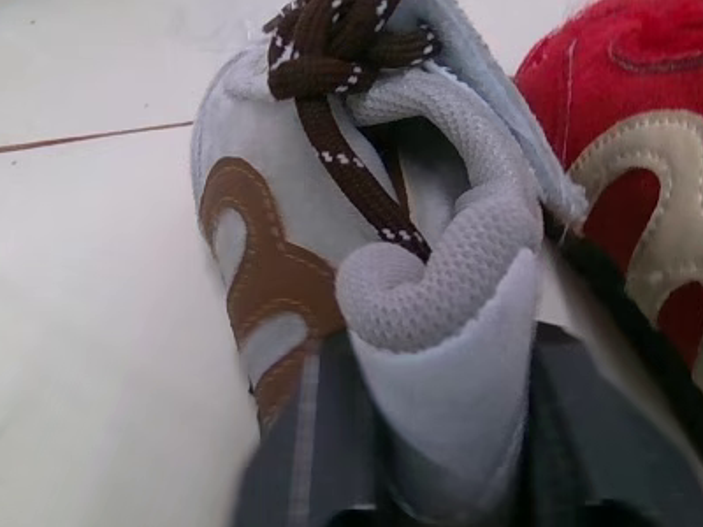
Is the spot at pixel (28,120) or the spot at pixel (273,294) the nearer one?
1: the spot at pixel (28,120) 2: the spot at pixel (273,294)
2
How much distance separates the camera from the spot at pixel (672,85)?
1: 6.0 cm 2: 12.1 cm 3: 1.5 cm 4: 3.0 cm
2
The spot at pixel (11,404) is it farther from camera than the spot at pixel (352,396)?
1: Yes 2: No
1
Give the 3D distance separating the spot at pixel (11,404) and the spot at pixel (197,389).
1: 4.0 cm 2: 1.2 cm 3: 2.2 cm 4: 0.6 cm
1
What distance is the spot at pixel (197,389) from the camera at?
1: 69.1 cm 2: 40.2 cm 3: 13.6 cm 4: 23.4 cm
3
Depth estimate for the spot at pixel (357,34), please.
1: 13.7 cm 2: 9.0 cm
2
